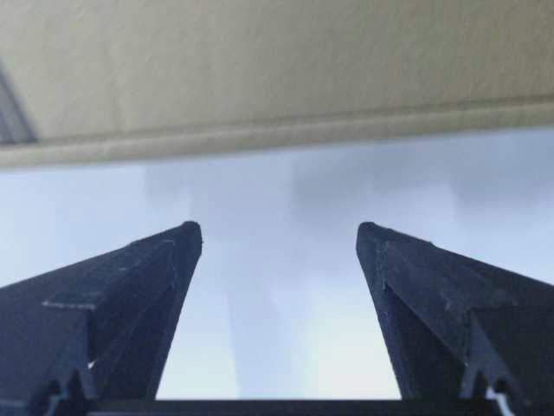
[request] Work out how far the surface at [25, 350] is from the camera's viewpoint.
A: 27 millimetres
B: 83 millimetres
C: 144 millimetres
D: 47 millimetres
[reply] B
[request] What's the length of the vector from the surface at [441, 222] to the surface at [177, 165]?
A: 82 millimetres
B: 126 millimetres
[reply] B
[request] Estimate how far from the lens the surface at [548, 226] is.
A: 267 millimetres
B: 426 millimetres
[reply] A
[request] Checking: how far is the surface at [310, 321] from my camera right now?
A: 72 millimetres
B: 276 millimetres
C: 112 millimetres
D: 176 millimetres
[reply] B
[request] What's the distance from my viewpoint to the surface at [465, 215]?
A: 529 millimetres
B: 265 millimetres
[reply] B
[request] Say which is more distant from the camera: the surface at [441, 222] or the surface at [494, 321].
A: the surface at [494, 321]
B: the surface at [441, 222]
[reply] B
